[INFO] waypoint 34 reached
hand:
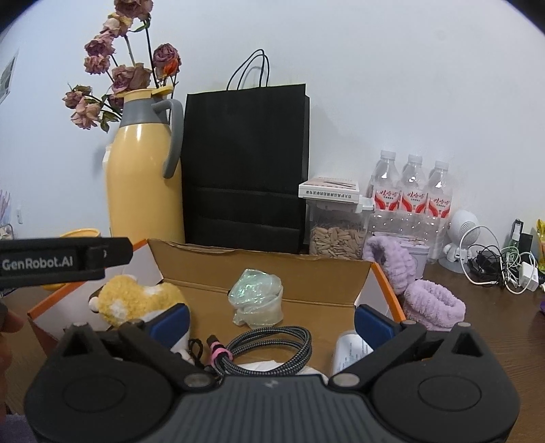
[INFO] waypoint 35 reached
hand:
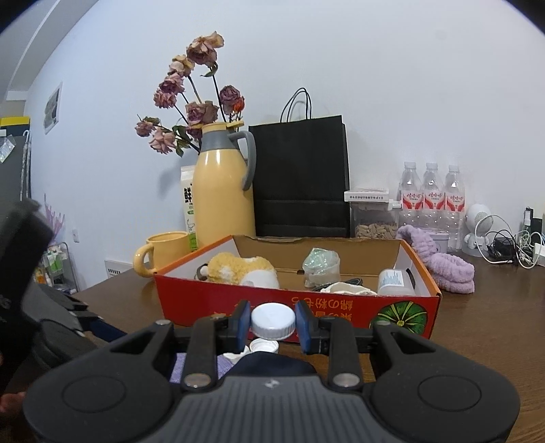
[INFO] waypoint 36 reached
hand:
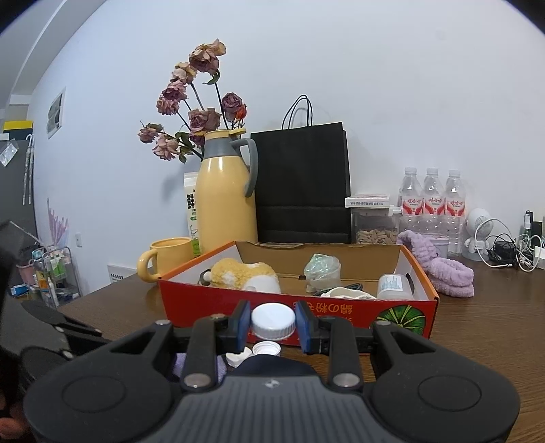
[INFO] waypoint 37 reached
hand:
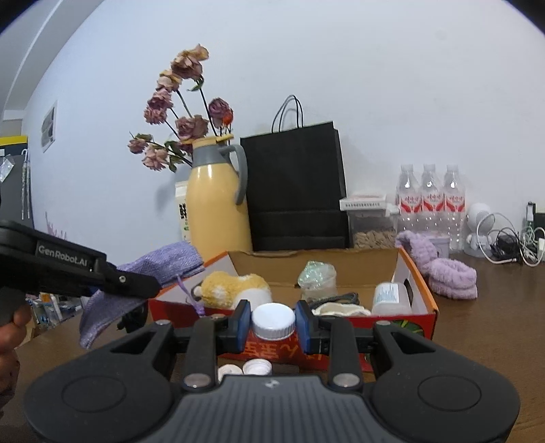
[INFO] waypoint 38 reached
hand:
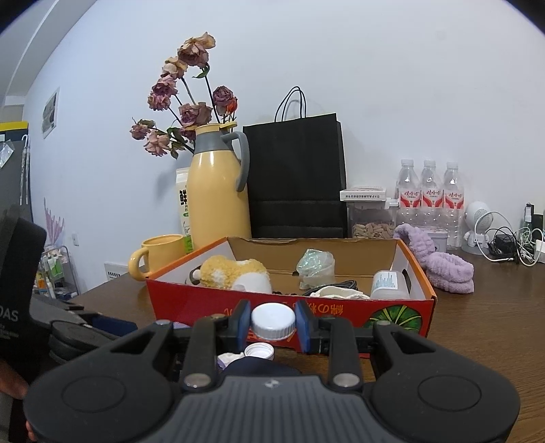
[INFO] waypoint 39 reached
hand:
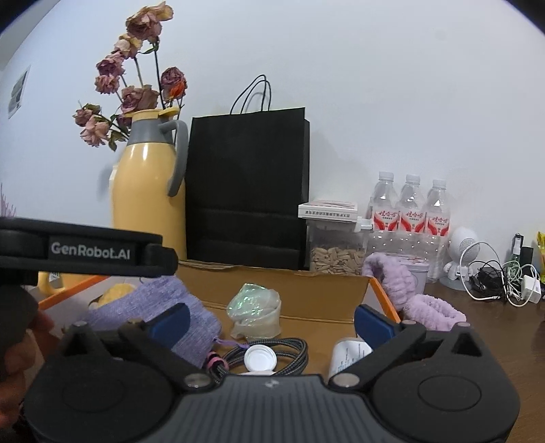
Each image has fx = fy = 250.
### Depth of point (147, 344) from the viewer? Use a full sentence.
The camera is separated from point (147, 344) by 2.7 inches.

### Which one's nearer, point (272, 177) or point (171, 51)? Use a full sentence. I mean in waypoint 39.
Looking at point (272, 177) and point (171, 51), the camera sits closer to point (272, 177).

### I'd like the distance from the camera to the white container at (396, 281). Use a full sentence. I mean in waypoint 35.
The camera is separated from the white container at (396, 281) by 9.7 inches.

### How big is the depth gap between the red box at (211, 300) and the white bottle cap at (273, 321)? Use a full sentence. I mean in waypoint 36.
Compared with the white bottle cap at (273, 321), the red box at (211, 300) is farther from the lens by 6.2 inches.

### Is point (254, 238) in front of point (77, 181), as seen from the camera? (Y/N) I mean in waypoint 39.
Y

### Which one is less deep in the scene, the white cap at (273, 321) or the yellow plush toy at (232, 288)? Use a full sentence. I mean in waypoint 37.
Of the white cap at (273, 321) and the yellow plush toy at (232, 288), the lower depth value goes to the white cap.

